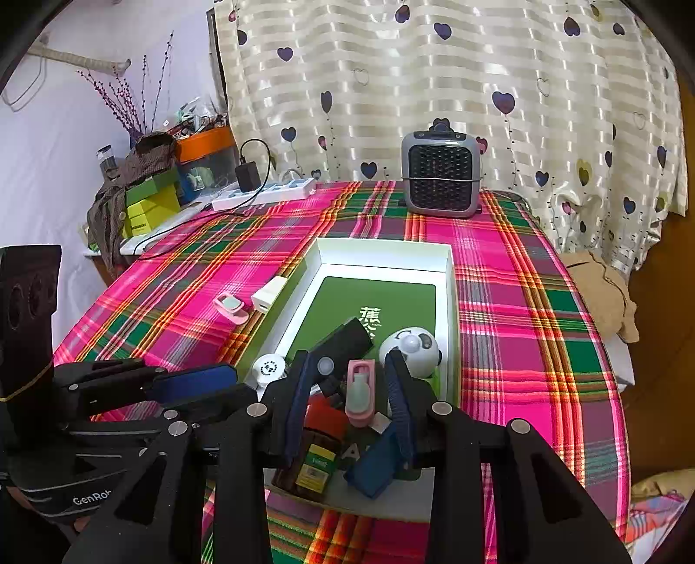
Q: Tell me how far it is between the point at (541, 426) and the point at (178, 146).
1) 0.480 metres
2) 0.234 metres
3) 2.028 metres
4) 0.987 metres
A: 4
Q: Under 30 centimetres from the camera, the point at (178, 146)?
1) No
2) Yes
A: 1
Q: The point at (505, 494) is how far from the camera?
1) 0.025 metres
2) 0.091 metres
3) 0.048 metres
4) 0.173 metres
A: 3
